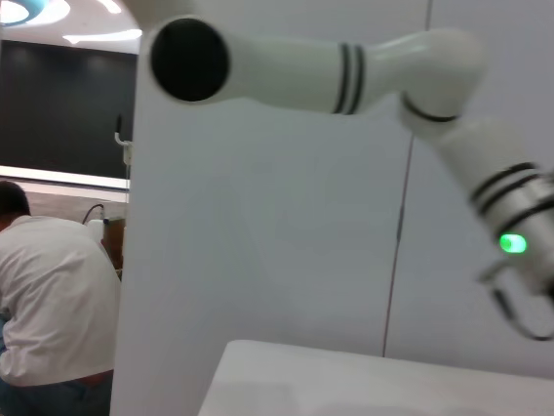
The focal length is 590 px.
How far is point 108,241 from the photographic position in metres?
2.133

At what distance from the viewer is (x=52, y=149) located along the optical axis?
4.419m

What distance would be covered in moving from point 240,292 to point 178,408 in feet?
0.613

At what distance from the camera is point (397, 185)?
30.53 inches

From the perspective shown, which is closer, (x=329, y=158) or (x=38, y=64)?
(x=329, y=158)

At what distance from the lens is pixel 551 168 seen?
2.497ft

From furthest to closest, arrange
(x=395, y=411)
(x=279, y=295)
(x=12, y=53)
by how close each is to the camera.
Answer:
(x=12, y=53) > (x=279, y=295) > (x=395, y=411)

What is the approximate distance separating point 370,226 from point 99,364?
1155mm

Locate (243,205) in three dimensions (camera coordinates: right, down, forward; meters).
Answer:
(-0.045, -0.003, 0.793)

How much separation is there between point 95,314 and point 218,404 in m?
1.169

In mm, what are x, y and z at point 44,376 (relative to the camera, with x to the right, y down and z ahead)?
(-622, 451, 1604)

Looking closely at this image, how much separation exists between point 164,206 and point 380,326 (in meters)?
0.334

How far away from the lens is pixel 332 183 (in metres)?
0.782

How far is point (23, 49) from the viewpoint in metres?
4.356

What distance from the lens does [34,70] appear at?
436.3cm

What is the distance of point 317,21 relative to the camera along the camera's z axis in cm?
76.1

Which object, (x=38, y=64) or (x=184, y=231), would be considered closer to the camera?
(x=184, y=231)

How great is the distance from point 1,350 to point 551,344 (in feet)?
4.634

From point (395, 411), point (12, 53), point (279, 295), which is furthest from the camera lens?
point (12, 53)

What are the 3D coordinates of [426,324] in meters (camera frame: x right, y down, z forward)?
(0.200, 0.156, 0.793)

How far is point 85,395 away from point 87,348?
0.416 ft

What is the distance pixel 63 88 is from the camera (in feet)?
14.313

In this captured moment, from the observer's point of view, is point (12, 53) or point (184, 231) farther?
point (12, 53)
